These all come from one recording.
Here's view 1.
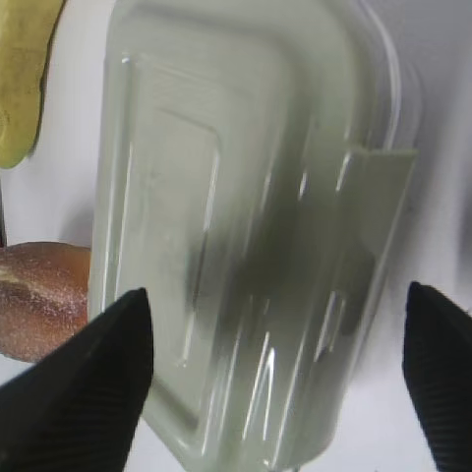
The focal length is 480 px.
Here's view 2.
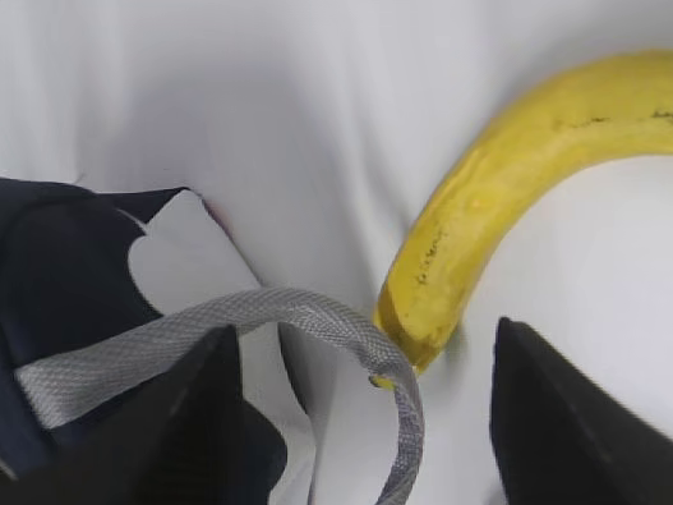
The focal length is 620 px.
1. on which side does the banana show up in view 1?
Left
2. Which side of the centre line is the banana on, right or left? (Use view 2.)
Right
